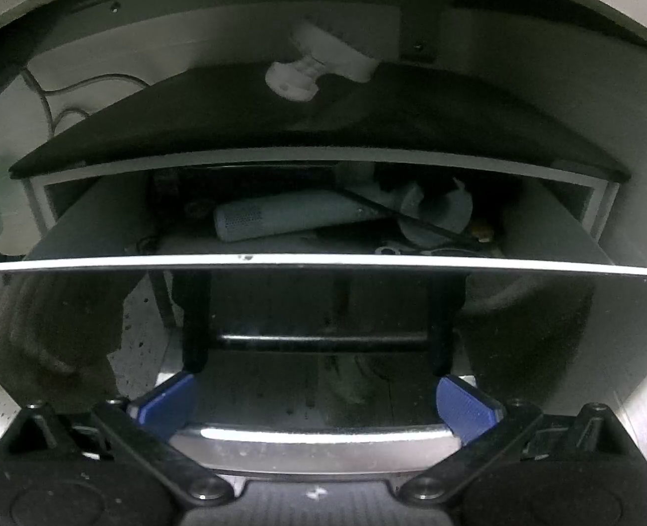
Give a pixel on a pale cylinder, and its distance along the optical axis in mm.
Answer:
(271,221), 291 mm

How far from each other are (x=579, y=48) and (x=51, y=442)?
16.79 inches

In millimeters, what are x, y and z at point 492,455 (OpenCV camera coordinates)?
(35, 38, 62)

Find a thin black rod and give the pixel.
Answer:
(425, 226)

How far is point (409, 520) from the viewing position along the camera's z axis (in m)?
0.045

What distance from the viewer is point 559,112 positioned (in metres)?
0.296

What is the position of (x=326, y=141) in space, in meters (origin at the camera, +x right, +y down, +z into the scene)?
(0.002, -0.076, 0.222)

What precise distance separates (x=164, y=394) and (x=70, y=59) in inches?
30.46

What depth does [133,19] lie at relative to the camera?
491mm

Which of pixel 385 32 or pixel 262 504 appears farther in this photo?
pixel 385 32

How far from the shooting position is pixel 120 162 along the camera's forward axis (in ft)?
0.740

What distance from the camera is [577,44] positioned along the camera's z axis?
0.786ft

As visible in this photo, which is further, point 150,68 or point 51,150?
point 150,68

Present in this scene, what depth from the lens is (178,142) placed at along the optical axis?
8.79 inches

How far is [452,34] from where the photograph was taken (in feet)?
1.664

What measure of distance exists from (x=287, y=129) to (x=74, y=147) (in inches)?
6.51

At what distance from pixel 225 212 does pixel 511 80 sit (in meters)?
0.380

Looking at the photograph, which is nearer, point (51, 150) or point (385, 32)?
point (51, 150)

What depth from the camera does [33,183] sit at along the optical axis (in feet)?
0.716
